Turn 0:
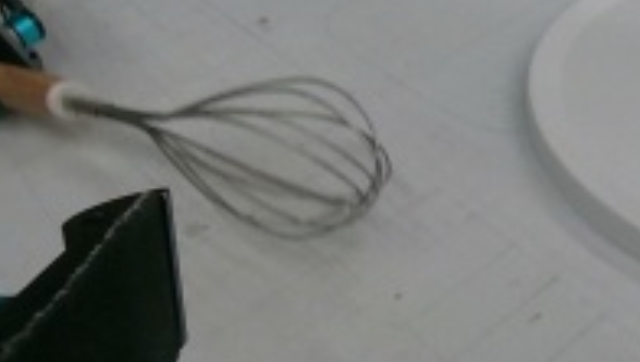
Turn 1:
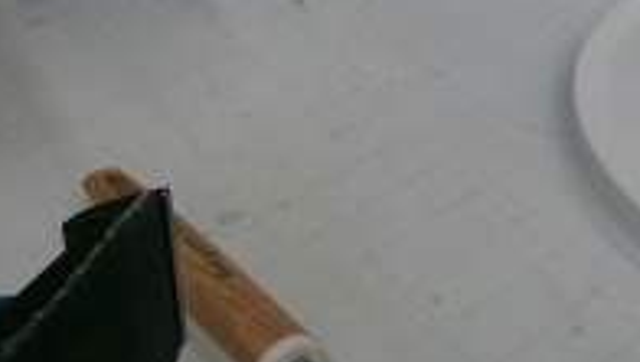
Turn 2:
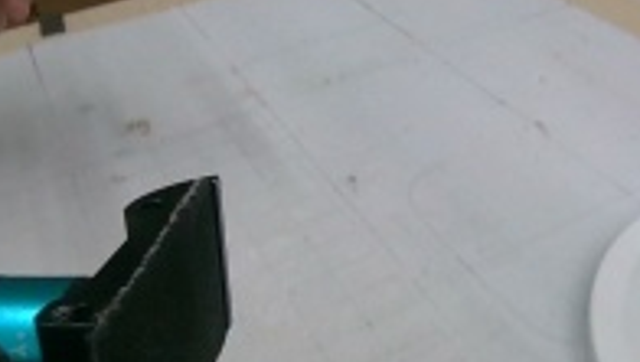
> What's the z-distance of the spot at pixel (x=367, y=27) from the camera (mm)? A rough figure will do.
549
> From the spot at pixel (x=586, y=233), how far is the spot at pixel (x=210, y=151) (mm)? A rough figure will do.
224
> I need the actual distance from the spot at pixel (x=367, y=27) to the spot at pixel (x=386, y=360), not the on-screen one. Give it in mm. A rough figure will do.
320
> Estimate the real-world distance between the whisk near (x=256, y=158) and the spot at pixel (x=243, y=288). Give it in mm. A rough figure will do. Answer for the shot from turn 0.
67
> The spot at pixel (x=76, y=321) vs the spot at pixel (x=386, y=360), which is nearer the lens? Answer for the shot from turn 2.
spot at pixel (x=76, y=321)
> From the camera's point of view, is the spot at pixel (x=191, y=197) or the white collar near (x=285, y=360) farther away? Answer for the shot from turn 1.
spot at pixel (x=191, y=197)
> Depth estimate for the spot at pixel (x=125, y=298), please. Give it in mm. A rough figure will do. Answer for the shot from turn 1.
86
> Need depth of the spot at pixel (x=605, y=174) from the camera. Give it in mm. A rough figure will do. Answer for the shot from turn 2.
370
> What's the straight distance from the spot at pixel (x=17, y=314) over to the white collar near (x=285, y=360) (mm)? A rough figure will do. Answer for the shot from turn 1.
130
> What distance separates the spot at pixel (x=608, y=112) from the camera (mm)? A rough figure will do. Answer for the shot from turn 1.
258
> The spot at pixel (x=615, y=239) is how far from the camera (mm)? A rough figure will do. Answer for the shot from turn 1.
231
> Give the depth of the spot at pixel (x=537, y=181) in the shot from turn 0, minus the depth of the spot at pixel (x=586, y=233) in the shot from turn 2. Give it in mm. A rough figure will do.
-79
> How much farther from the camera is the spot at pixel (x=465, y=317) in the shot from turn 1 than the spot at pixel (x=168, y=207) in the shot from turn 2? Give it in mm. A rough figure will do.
128
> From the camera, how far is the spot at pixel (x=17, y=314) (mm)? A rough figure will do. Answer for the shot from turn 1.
70
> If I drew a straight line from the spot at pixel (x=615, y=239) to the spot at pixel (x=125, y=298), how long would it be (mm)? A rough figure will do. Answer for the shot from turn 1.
190
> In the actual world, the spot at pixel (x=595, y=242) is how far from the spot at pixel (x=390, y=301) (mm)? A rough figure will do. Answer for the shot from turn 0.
73
